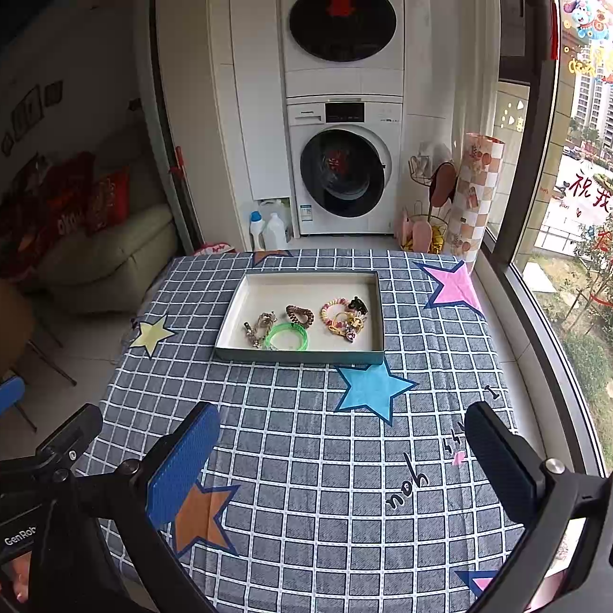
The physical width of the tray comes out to 30.7 cm.
